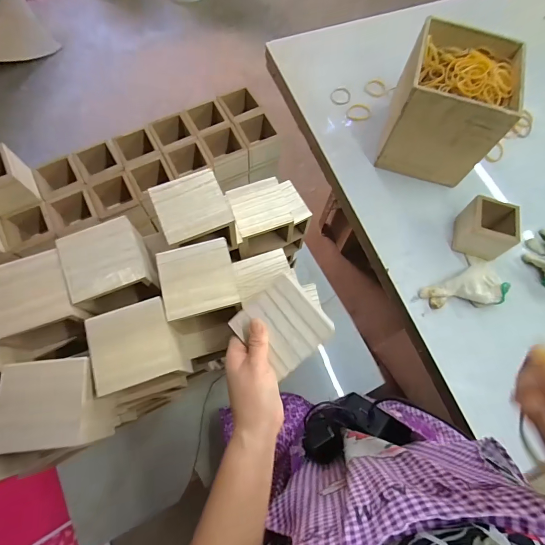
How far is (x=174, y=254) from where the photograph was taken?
0.433 m

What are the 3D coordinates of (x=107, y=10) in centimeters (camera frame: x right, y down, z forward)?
(-102.2, -162.0, 214.1)

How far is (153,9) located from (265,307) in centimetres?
254.7

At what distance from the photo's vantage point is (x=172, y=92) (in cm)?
194.4

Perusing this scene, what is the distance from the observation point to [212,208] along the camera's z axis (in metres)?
0.453

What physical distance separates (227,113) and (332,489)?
81.9 cm

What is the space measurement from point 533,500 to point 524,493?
0.46 inches

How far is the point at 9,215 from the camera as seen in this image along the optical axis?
74.2 cm

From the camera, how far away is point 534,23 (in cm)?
123.1

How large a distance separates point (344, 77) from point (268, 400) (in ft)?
3.118

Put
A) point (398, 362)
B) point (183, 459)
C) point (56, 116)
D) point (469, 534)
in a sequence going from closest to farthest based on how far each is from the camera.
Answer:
point (469, 534), point (183, 459), point (398, 362), point (56, 116)

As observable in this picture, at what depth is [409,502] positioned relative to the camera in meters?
0.288

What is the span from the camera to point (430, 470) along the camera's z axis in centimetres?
34.1

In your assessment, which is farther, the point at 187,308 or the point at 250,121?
the point at 250,121

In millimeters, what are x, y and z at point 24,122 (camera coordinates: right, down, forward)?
(-1304, -789, 1816)

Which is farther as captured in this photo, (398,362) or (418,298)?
(398,362)

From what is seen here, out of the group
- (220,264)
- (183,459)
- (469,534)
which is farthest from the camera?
(183,459)

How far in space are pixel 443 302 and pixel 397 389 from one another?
71.2 cm

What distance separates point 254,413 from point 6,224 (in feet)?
2.350

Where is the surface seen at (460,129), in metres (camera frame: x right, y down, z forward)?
(0.381, -0.290, 0.701)

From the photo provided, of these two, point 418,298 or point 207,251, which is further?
point 418,298

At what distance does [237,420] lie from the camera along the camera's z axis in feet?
1.168

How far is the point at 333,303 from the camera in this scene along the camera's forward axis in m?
1.017
